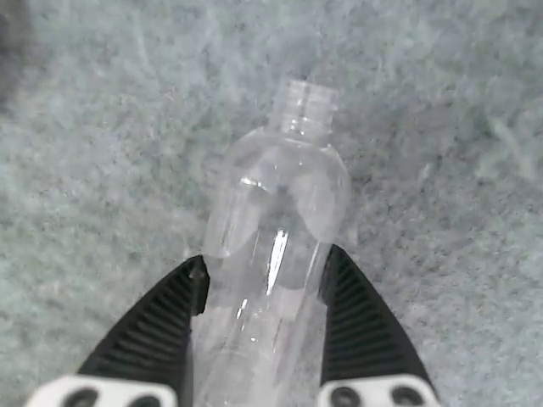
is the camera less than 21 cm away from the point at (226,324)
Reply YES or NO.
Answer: YES
